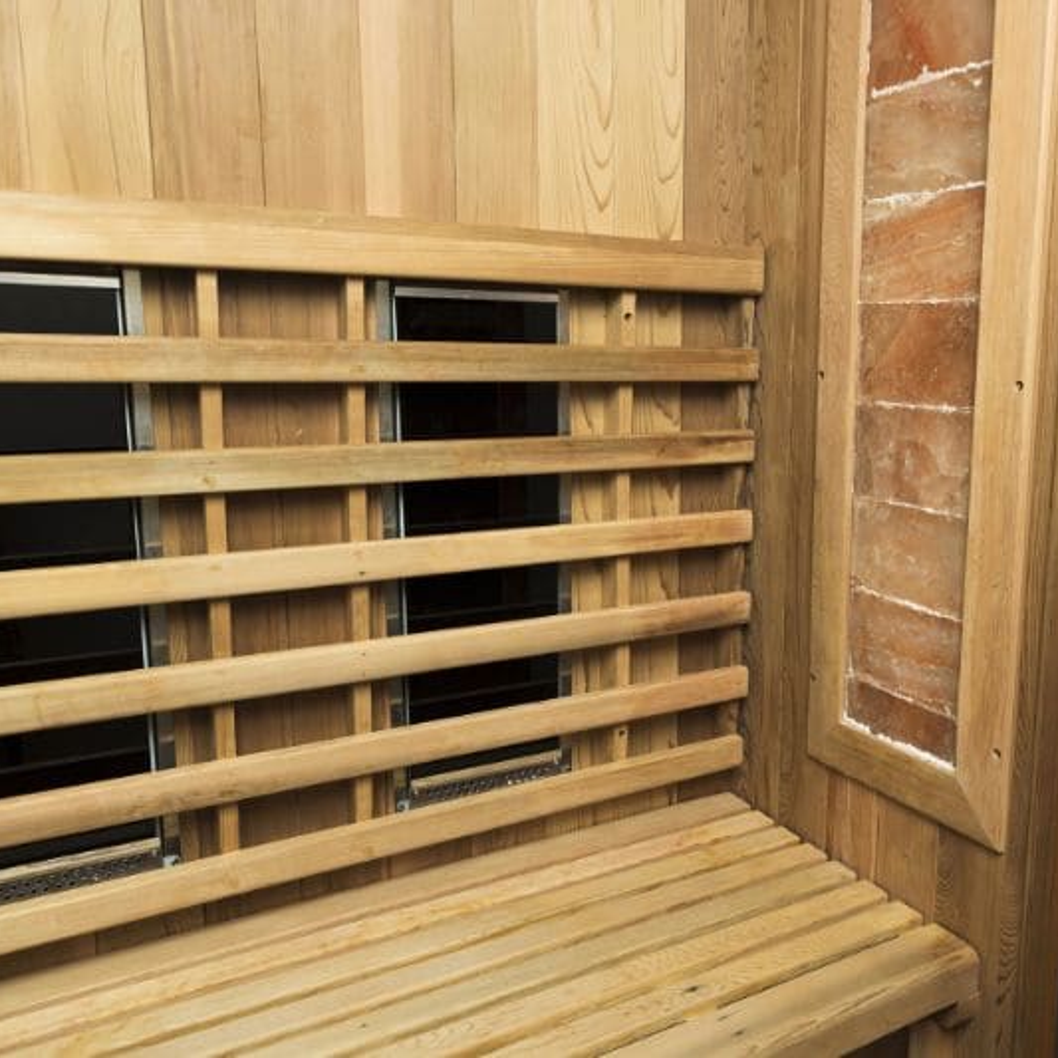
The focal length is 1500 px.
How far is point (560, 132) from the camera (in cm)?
114.6
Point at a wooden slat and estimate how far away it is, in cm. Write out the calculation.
Location: (475, 953)
Edge pixels: (88, 1043), (844, 870)
Size in the image = √((844 - 88)² + (1043 - 870)²) = 776 px
Real size ≈ 52.9 cm
Distance = focal length × real size / size in the image = 1500 × 52.9 / 776 = 102.3 cm
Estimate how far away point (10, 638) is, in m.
0.985
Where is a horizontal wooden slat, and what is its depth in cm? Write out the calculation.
Location: (834, 1001)
Edge pixels: (616, 1053), (977, 961)
Size in the image = √((977 - 616)² + (1053 - 961)²) = 373 px
Real size ≈ 25.0 cm
Distance = focal length × real size / size in the image = 1500 × 25.0 / 373 = 100.5 cm
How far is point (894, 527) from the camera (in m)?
1.123
